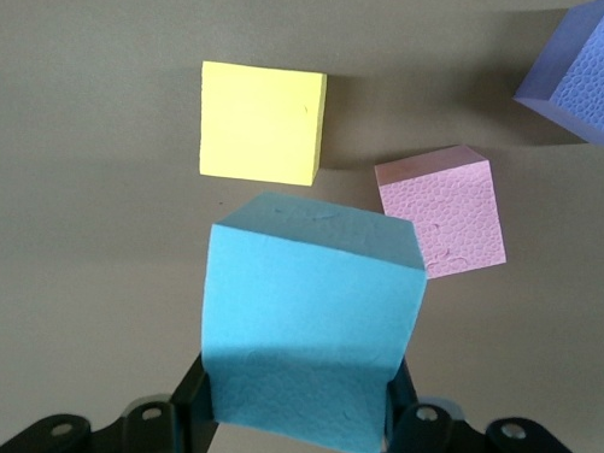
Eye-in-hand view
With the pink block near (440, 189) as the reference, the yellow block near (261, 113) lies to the left in the picture.
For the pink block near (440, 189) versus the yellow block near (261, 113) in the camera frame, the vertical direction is down.
